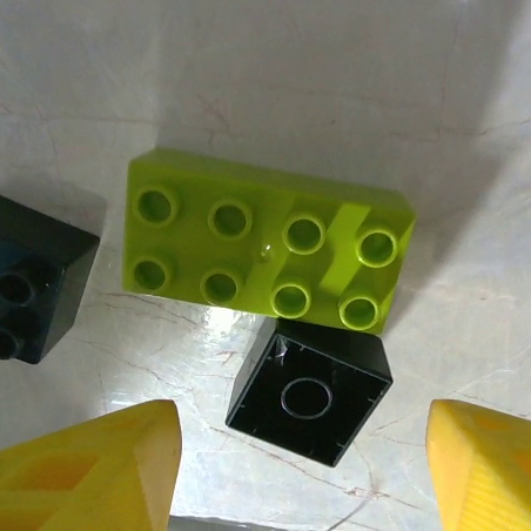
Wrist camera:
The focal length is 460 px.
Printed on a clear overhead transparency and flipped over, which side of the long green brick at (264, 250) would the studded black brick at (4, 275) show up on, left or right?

right

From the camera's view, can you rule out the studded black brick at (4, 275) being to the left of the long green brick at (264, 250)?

no

